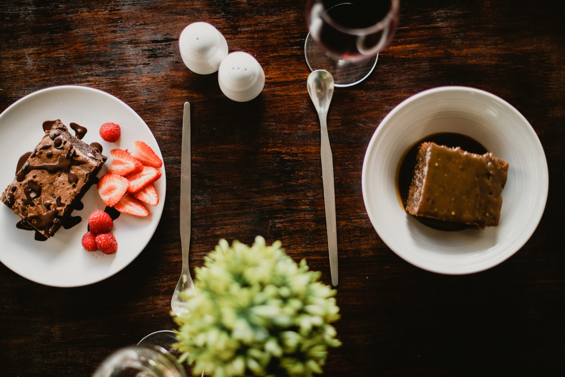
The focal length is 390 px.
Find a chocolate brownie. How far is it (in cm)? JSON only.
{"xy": [457, 186], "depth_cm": 33.9}
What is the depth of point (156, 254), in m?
0.386
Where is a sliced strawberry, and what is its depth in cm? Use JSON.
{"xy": [123, 163], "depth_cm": 37.1}
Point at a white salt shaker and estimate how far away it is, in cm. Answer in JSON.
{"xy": [202, 47], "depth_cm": 34.4}
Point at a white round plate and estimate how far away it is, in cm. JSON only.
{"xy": [489, 134], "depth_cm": 34.7}
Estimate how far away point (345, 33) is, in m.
0.283
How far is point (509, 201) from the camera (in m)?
0.347
